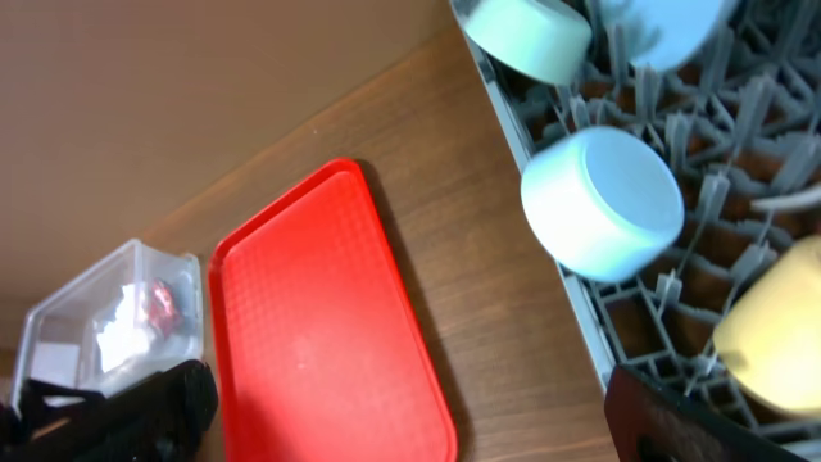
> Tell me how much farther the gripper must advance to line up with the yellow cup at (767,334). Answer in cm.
12.0
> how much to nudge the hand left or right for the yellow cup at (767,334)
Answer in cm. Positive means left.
-20.7
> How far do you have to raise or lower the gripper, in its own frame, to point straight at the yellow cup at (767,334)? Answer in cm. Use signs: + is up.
-8.1
